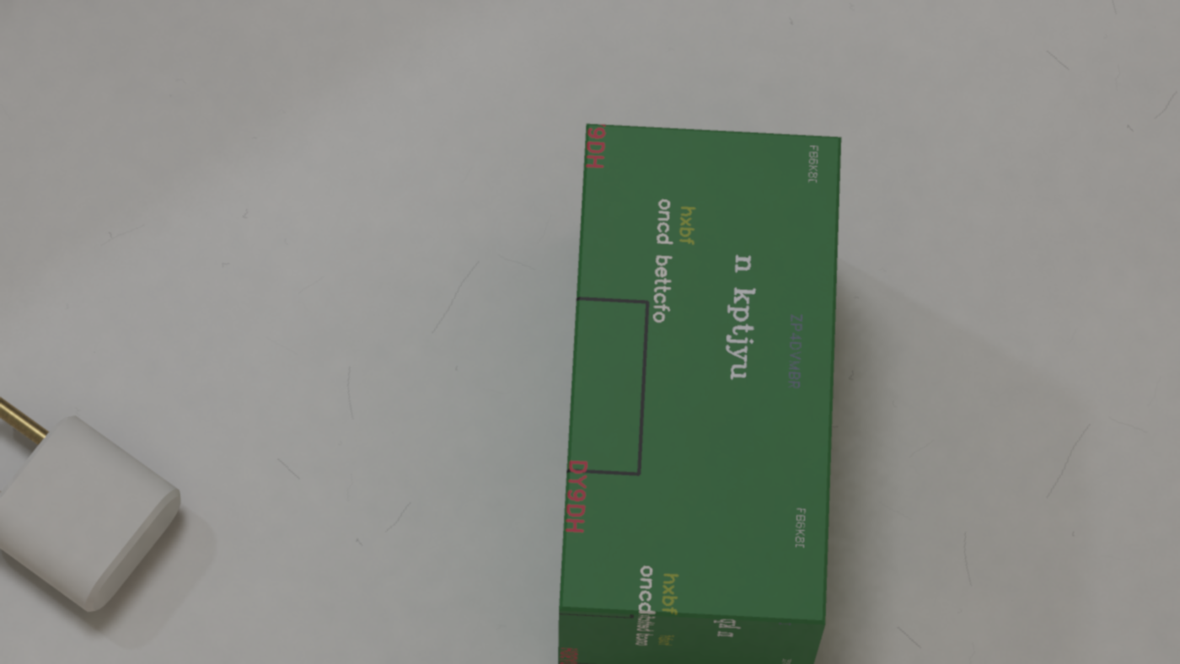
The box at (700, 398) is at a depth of 85.9 cm.
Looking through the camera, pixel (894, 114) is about 96.5 cm away.
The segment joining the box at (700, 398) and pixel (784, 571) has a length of 4.5 cm.
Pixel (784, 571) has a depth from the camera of 84.6 cm.
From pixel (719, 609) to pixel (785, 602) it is 1.5 cm.
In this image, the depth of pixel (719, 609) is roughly 84.3 cm.
